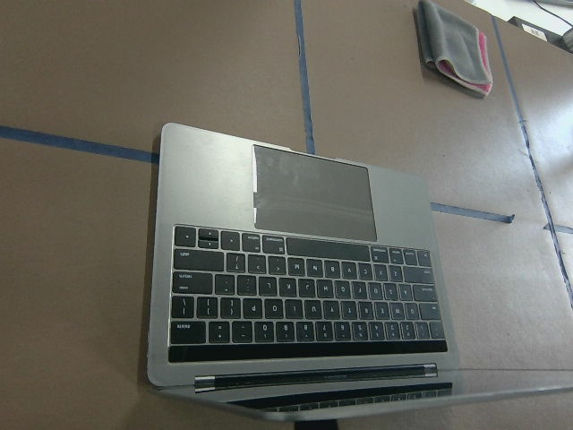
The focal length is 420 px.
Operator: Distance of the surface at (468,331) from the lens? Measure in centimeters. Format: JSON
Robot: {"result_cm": 45.6}
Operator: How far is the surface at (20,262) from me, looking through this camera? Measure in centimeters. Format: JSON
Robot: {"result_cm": 28.6}
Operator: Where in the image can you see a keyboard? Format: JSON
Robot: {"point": [304, 305]}
